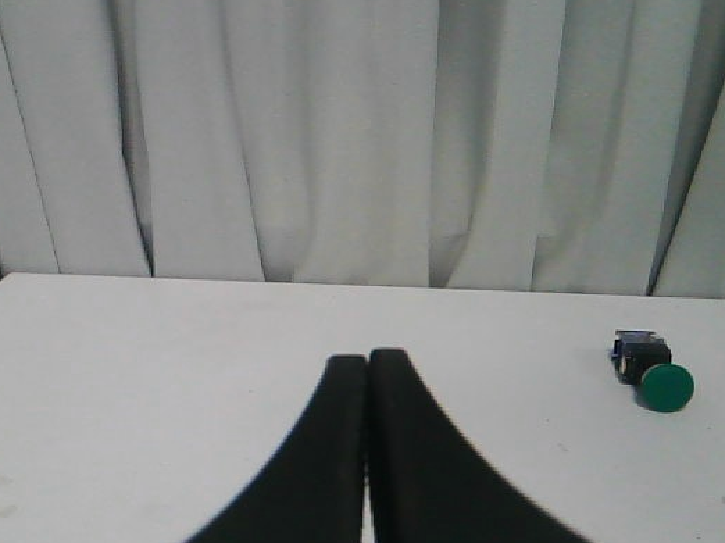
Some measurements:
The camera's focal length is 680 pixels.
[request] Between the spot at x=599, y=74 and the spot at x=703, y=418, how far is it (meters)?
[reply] It's about 0.299 meters.
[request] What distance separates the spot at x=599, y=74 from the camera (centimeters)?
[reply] Looks like 59.2 centimeters.
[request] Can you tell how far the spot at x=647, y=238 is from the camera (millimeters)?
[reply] Somewhere near 662 millimeters.
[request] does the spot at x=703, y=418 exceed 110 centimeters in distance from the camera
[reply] no
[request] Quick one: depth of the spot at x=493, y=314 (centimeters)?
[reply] 64.8 centimeters.
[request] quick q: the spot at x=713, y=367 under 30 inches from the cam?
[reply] yes
